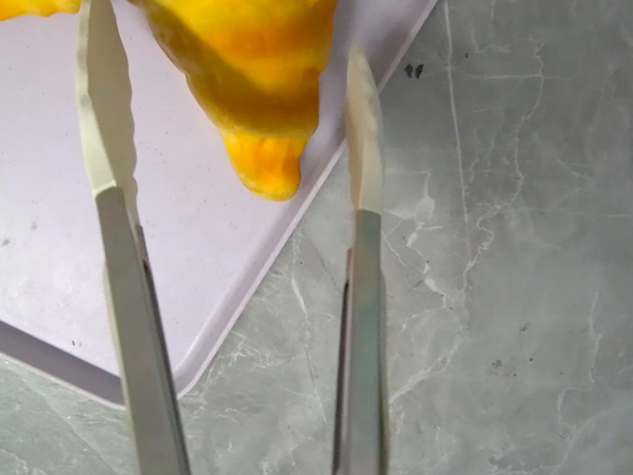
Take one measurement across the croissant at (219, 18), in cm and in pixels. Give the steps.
Actual size ≈ 7.3 cm
Edge pixels: (132, 1), (331, 40)
Size in pixels = √((331 - 132)² + (40 - 1)²) = 203 px
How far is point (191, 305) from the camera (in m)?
0.234
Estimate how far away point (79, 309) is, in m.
0.226
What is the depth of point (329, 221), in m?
0.233
